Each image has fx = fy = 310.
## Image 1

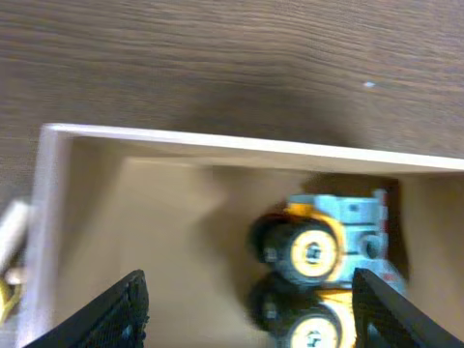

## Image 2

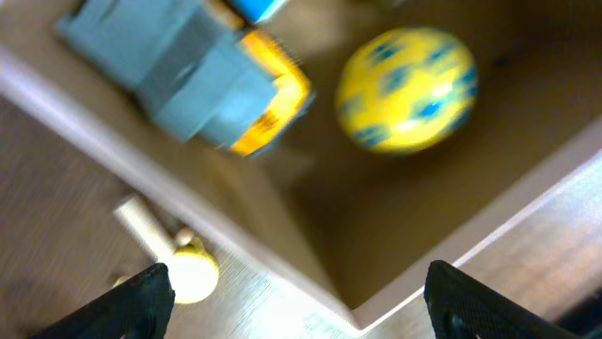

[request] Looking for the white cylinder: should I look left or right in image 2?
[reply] Left
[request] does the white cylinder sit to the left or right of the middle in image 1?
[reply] Left
